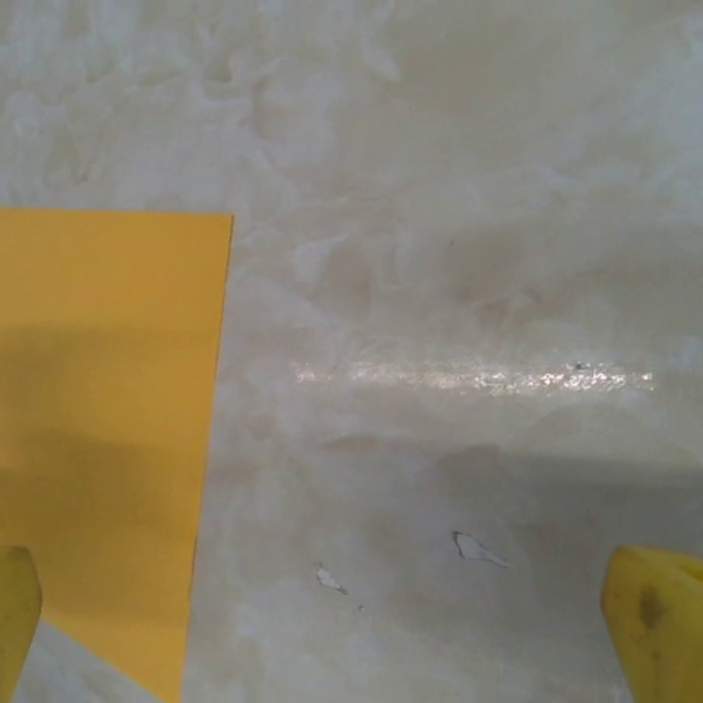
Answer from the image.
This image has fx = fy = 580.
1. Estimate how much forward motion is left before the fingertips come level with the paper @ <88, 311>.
About 6.8 inches, forward only.
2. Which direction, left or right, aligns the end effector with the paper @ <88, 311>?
Should be left.
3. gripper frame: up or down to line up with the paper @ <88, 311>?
Move down.
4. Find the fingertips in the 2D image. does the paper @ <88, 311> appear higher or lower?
The paper @ <88, 311> is higher in the 2D image.
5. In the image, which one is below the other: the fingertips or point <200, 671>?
In the image, point <200, 671> is below the fingertips.
